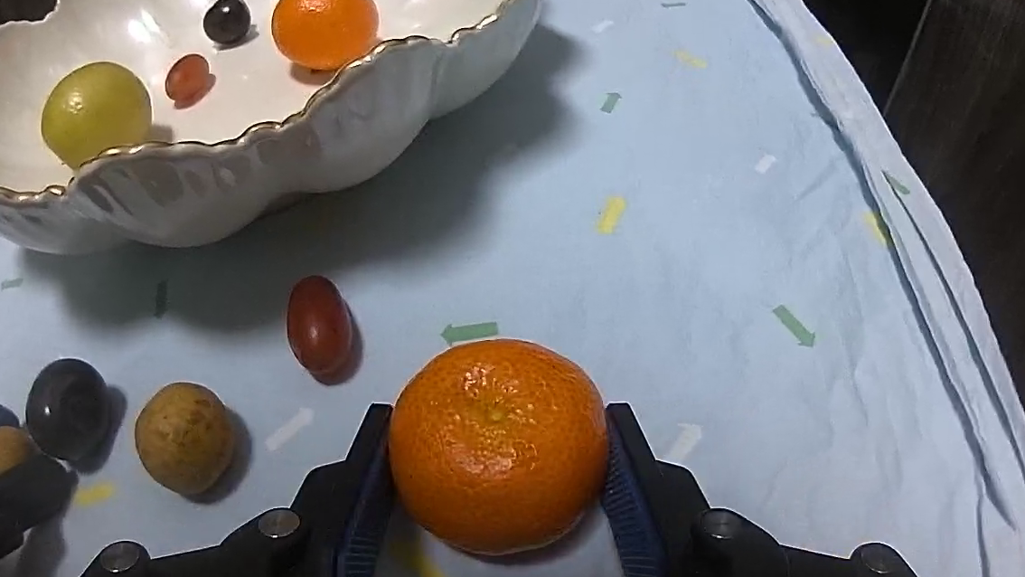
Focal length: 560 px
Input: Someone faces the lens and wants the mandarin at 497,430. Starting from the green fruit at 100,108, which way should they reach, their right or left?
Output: Left
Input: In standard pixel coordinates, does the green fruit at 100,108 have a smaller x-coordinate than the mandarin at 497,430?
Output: Yes
